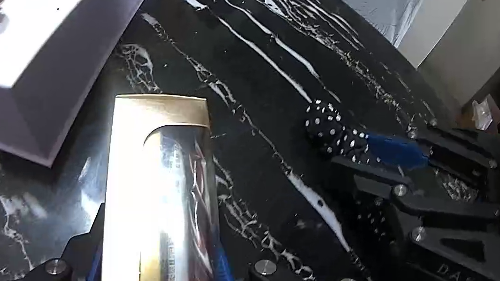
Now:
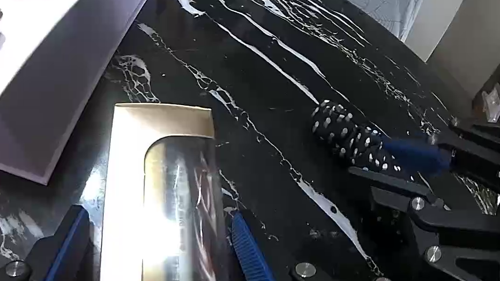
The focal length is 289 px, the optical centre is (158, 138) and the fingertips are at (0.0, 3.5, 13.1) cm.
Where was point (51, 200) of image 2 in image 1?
[55, 182]
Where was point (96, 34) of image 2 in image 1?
[103, 23]
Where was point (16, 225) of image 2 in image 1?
[20, 205]
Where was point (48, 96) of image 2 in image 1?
[57, 81]
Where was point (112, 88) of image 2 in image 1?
[114, 76]
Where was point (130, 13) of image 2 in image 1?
[134, 2]
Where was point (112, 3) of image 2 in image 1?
out of view
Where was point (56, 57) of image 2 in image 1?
[67, 43]
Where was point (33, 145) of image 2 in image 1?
[40, 129]
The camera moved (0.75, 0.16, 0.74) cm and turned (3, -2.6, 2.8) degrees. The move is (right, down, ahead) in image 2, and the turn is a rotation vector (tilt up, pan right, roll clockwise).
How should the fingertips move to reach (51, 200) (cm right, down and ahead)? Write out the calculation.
In image 1: (55, 182)
Lens distortion: too large to triangulate
Estimated depth ≈ 13.0 cm
Right of the camera ≈ -5.1 cm
Down from the camera ≈ 3.0 cm
From the fingertips = (right, down, depth) - fingertips = (-5.1, 3.0, 13.0) - (0.0, 3.5, 13.1) = (-5.1, -0.5, -0.1) cm
Between the fingers? no
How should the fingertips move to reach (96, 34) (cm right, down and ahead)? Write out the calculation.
In image 1: (103, 23)
Lens distortion: small
Without the rotation = (103, 23) rotated by (-3, 2.6, -2.8) degrees = (112, 43)
Shift in x = 112 - 96 = 16 px
Pixels from centre = 112 - 158 = -46 px
Depth = (focal length · move right - pixels from centre · move ahead) / shift = (289 · 0.75 - (-46) · 0.74) / 16 = (216.75 - (-34.04)) / 16 = 250.79 / 16 = 15.7 cm
Right of the camera ≈ -3.5 cm
Down from the camera ≈ -6.0 cm
From the fingertips = (right, down, depth) - fingertips = (-3.5, -6.0, 15.7) - (0.0, 3.5, 13.1) = (-3.5, -9.5, 2.6) cm
Between the fingers? no
